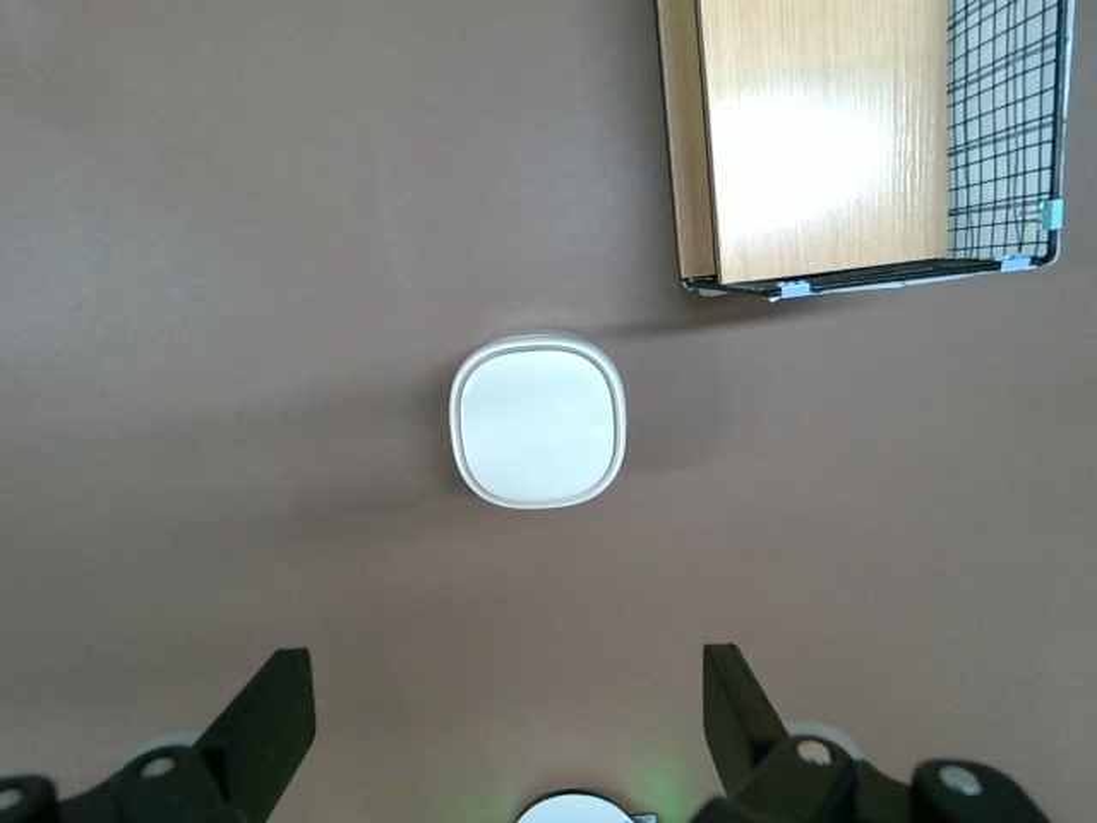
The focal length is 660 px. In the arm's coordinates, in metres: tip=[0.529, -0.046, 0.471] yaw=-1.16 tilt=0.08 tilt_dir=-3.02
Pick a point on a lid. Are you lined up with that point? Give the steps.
Lid: at (539, 398)
Going straight down, the gripper lands at: (555, 388)
Error right in the image ≈ -0.013 m
Error up in the image ≈ -0.007 m
Image right, in the arm's axes = (cos(yaw), sin(yaw)) = (cos(-1.16), sin(-1.16)) = (0.399, -0.917)
Image up, in the arm's axes = (-sin(yaw), cos(yaw)) = (0.917, 0.399)
Move = error right × image right + error up × image up = -0.013 × (0.399, -0.917) + (-0.007) × (0.917, 0.399) = (-0.012, 0.009) m
New position = tip + move = (0.529, -0.046) + (-0.012, 0.009) = (0.517, -0.037) m
Length of the move = √((-0.012)² + 0.009²) = 0.015 m
Lined up (within 0.02 m)? 0.015 < 0.02, so yes
